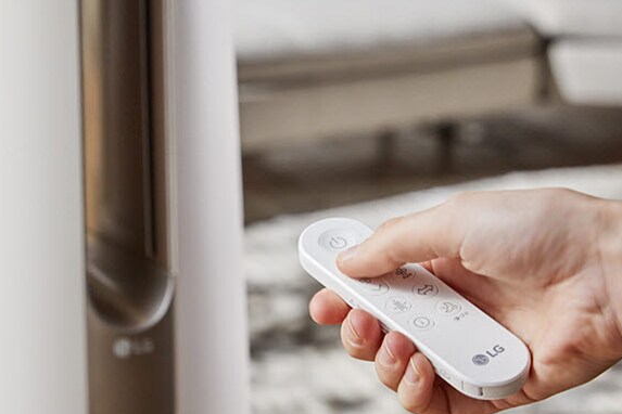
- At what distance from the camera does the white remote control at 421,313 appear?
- 90.6 cm
